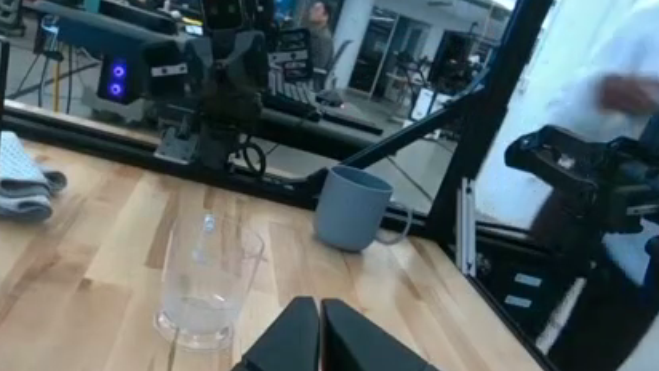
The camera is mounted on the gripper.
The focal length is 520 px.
Q1. I'd like the distance from the camera to the spot at pixel x=298, y=331. Use m.
A1. 0.084

Q2. What's the depth of the spot at pixel x=343, y=351 in this frame? Use m.
A2. 0.081

Q3. The spot at pixel x=296, y=368 and the spot at pixel x=295, y=317: which one is nearer to the camera?
A3. spot at pixel x=296, y=368

Q4. Tell me how far into the scene the spot at pixel x=368, y=363 sits, measured from the camera. Use m.
A4. 0.074

Q5. How far into the scene is the spot at pixel x=567, y=251, counting from the camera? Use m.
A5. 0.919

Q6. What's the length of the vector from the spot at pixel x=343, y=351 to the spot at pixel x=296, y=368? Use m.
A6. 0.013

Q7. Q: distance between the spot at pixel x=298, y=331 and the spot at pixel x=295, y=317? Use m.
A7. 0.008

